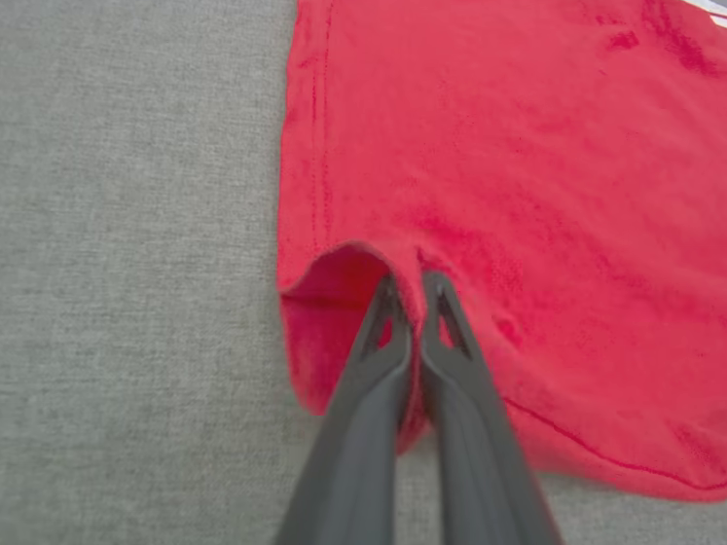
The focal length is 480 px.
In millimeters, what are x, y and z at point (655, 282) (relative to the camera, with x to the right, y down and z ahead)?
(122, 5, 185)

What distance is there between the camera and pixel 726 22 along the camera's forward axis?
296 millimetres

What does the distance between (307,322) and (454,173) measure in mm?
91

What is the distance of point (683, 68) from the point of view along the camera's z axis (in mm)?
264

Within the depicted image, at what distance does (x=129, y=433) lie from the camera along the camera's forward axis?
13.9 centimetres

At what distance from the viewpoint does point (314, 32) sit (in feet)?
0.704

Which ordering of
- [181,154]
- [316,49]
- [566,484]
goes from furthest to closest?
[316,49] → [181,154] → [566,484]

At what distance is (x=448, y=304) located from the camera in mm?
92

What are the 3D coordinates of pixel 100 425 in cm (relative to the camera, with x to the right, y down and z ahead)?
(-7.0, 4.1, 13.9)

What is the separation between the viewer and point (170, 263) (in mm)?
160

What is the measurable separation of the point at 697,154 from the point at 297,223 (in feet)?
0.692

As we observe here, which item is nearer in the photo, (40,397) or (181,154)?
(40,397)

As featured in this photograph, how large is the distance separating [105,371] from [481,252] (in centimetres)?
12.8

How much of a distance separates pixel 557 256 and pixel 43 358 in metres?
0.174

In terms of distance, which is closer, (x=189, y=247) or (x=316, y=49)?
(x=189, y=247)

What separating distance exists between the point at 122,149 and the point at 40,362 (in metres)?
0.076

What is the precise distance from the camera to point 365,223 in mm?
176

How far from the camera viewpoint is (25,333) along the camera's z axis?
146 mm

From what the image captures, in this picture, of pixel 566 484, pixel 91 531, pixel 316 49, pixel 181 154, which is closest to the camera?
pixel 91 531

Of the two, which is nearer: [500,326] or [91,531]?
[91,531]

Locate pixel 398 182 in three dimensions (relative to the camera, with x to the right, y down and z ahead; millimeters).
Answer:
(14, -36, 190)

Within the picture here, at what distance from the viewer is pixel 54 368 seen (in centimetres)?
14.3

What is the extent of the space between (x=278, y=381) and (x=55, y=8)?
0.607 ft
